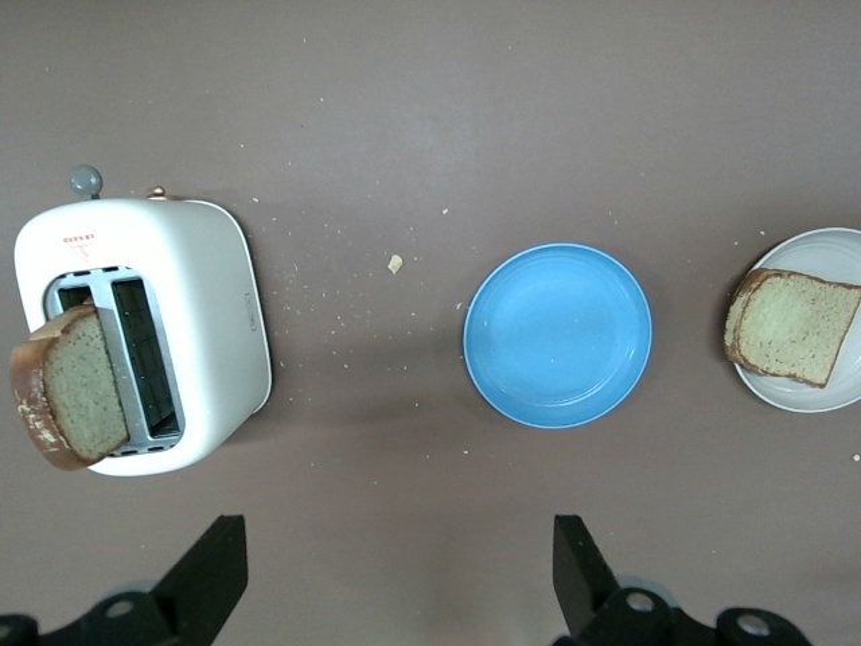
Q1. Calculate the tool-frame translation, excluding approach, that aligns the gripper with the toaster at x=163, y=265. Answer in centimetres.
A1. left by 19.6 / up by 9.0

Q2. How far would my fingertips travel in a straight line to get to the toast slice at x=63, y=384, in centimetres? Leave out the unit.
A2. 30.9

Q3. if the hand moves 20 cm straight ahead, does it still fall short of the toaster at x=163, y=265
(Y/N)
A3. Y

